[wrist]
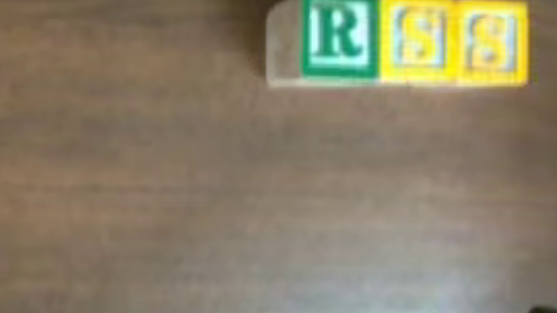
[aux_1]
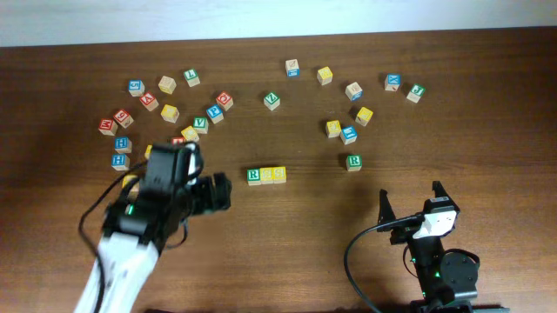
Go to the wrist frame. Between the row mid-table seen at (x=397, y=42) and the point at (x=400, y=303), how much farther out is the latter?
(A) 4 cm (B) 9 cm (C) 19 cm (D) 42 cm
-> (A)
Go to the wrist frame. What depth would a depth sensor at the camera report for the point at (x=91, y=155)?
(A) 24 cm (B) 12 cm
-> (A)
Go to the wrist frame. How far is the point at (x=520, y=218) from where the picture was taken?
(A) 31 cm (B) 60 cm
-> (A)
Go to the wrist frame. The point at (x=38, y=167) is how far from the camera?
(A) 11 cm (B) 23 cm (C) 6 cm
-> (B)
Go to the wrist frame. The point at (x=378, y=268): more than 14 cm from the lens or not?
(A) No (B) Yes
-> (B)
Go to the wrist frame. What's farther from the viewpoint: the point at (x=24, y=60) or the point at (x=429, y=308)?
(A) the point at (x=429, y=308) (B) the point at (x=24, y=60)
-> (A)
